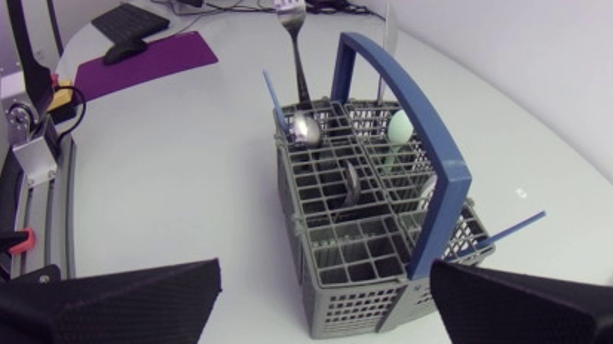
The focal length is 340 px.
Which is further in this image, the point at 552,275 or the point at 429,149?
the point at 552,275

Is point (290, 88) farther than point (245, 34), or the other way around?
point (245, 34)

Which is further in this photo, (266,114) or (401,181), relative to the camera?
(266,114)

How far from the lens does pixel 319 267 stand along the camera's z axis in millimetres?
228

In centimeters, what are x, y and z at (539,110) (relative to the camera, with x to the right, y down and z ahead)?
(52.5, -14.5, 62.6)

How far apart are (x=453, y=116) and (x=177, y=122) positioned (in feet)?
1.644

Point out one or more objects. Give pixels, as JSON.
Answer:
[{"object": "fork", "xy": [294, 34]}]

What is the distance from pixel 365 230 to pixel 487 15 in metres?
0.710

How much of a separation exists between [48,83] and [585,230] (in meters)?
0.821

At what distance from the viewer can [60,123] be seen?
54.2 centimetres

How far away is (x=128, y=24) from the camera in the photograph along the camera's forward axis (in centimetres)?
89.4

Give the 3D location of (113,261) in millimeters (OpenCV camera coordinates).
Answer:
(-230, 103, 343)

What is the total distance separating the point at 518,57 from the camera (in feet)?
2.067

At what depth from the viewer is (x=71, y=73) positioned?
70.7 centimetres

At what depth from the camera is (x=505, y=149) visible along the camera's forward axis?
0.530 metres

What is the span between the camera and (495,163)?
0.497m

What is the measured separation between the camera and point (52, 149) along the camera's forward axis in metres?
0.389

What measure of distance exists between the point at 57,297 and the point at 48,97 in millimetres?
446
